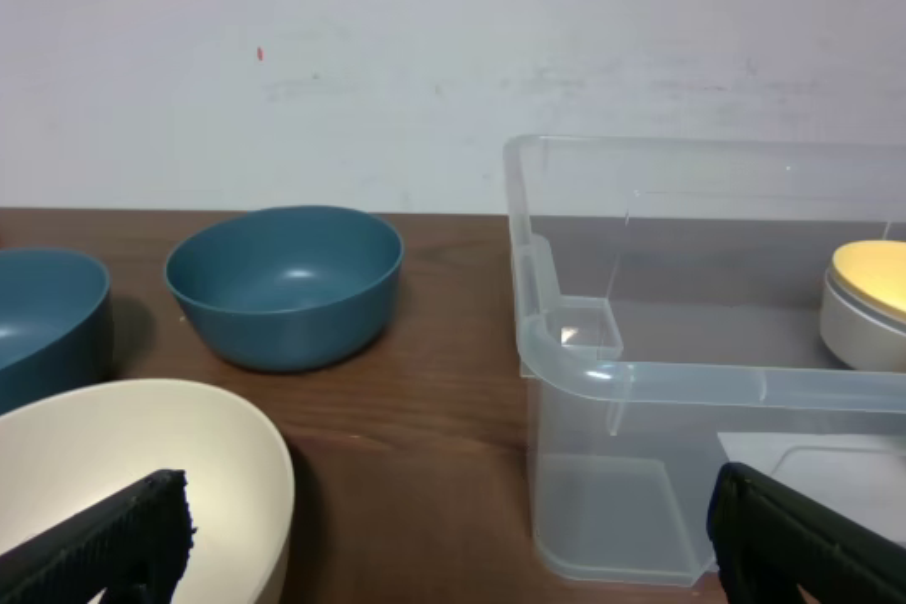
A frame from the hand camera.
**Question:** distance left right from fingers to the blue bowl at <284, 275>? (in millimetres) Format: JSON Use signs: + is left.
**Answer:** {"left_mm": 133}

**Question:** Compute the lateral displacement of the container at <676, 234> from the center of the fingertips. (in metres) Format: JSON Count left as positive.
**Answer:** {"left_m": -0.178}

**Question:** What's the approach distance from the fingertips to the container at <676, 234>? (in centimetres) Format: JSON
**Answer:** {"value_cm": 31.8}

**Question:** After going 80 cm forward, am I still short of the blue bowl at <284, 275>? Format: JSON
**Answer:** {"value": false}

